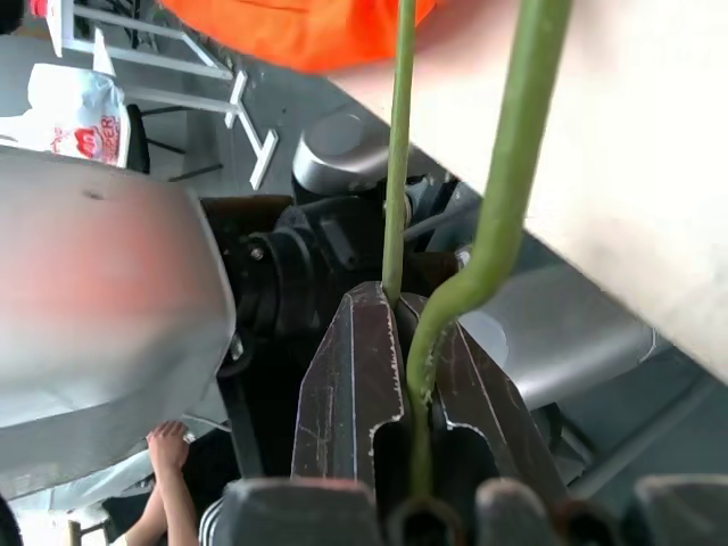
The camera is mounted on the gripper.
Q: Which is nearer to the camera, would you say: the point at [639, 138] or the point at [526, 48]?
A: point at [526, 48]
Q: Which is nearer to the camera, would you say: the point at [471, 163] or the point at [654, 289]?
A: point at [654, 289]
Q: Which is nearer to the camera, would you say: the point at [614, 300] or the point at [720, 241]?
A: point at [720, 241]
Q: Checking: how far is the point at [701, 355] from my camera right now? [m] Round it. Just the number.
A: 0.12
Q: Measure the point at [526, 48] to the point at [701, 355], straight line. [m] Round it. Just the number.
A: 0.11
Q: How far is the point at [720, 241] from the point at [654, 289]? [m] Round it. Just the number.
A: 0.02
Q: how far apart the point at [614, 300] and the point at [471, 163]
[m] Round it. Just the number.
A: 0.07
